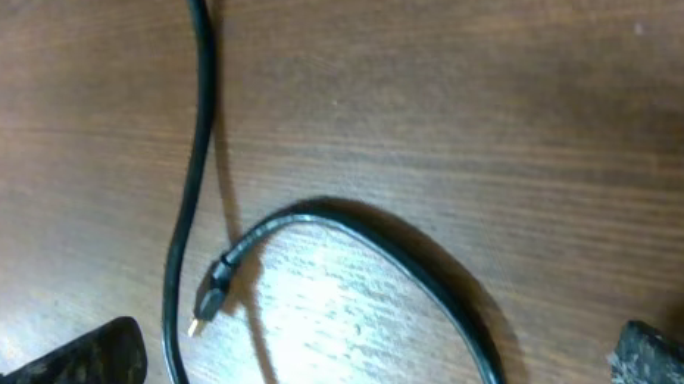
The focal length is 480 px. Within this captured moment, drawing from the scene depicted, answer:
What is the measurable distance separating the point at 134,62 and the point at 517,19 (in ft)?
0.53

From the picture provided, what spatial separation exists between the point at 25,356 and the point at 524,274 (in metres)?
0.39

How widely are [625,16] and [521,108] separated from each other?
27 mm

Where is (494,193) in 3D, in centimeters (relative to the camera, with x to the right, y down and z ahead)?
(3.7, 0.0, 11.3)

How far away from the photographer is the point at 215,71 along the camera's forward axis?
6.69 inches

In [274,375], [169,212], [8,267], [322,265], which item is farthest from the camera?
[8,267]

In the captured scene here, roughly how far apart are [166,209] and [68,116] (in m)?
0.09

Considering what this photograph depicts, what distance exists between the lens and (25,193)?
0.31 m

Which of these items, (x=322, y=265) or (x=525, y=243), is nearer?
(x=525, y=243)

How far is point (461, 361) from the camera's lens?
12.9cm

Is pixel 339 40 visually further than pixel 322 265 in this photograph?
No

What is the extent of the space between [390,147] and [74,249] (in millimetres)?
224

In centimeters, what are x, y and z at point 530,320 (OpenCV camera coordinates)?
(4.6, 3.1, 11.3)

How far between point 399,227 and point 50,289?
0.27 meters

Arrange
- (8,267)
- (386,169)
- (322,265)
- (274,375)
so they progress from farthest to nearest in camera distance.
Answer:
(8,267) → (274,375) → (322,265) → (386,169)

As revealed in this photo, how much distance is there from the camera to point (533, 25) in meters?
0.10

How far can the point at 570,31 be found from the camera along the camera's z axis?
0.10 meters

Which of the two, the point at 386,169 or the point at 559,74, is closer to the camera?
the point at 559,74

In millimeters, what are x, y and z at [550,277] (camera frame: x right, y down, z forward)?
(49, 20, 108)

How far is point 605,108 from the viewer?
9.4cm

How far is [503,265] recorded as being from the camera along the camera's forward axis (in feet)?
0.38

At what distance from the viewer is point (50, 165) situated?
27.7 centimetres

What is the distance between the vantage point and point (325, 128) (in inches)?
5.63
